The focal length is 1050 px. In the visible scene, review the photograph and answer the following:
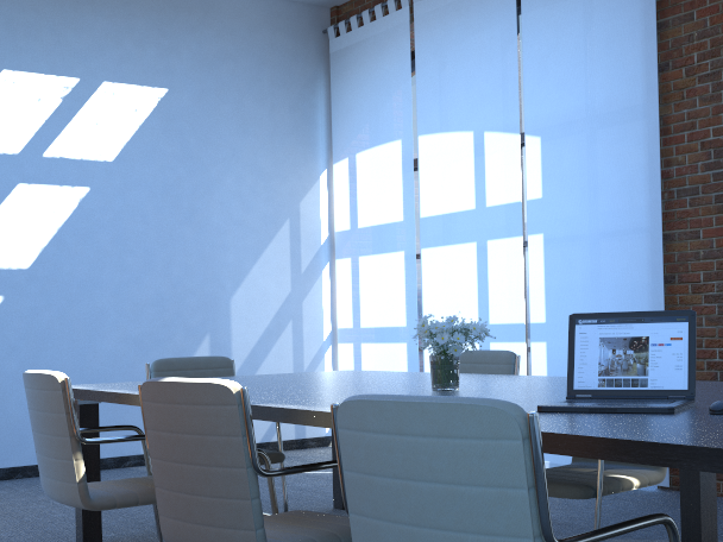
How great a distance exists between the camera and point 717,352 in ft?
20.2

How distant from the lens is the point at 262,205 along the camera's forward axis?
9.29m

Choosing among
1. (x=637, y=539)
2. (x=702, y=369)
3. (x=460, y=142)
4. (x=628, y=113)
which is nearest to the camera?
(x=637, y=539)

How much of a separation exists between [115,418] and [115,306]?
898 mm

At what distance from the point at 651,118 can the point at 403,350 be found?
304 centimetres

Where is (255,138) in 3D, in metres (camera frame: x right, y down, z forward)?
(-0.92, -1.15, 9.28)

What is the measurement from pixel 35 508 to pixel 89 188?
2822 millimetres

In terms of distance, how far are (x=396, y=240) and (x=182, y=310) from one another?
6.12 ft

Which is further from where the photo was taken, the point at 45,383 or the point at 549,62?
the point at 549,62

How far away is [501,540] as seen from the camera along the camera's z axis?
6.56 feet

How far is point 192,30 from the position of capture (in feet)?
29.6

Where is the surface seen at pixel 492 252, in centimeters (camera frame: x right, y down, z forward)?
(97, -14, 775)

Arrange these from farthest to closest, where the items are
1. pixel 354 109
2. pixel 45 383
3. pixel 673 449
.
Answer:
pixel 354 109 → pixel 45 383 → pixel 673 449

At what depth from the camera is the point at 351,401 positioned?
88.3 inches

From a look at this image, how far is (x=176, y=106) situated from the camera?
8893 millimetres

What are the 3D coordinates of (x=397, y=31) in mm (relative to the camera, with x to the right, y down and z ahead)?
(303, -1968, 8777)

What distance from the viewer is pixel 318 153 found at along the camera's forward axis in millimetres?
9637

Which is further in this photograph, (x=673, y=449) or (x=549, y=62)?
(x=549, y=62)

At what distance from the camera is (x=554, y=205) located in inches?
284

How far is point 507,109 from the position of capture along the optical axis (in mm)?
7637

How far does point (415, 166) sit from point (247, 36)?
184 centimetres

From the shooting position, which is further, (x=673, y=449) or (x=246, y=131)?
(x=246, y=131)

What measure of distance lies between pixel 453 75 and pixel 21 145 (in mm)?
3324
